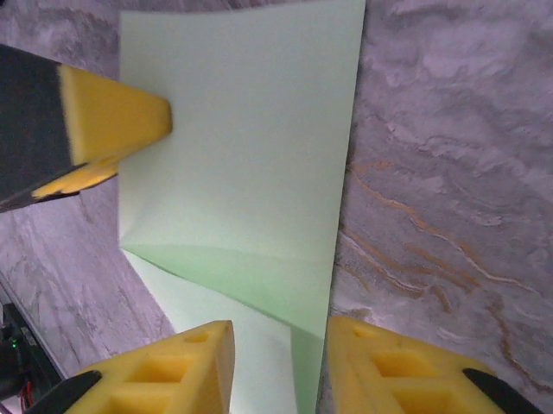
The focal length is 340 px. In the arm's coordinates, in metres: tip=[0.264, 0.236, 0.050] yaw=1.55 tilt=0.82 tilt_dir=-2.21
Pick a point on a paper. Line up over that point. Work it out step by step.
Paper: pixel (229, 203)
Going straight down, the gripper lands at: (348, 304)
Gap right in the picture: about -0.056 m
Gap up in the picture: about 0.038 m
Picture right, in the arm's axes = (cos(yaw), sin(yaw)) = (cos(1.55), sin(1.55)) = (0.021, 1.000)
Picture up, in the arm's axes = (-sin(yaw), cos(yaw)) = (-1.000, 0.021)
Move = gap right * picture right + gap up * picture up = -0.056 * (0.021, 1.000) + 0.038 * (-1.000, 0.021) = (-0.039, -0.055) m
Target = tip + move = (0.264, 0.236) + (-0.039, -0.055) = (0.225, 0.181) m
Length of the move = sqrt((-0.039)^2 + (-0.055)^2) = 0.067 m
Already lined up (within 0.02 m)? 0.067 >= 0.02, so no
